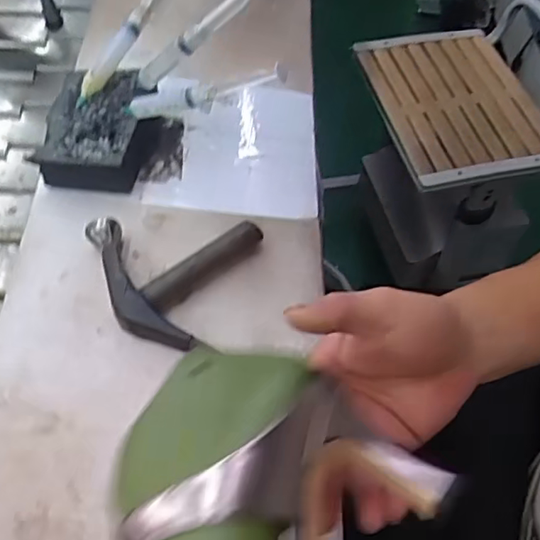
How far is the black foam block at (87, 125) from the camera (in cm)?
51.9
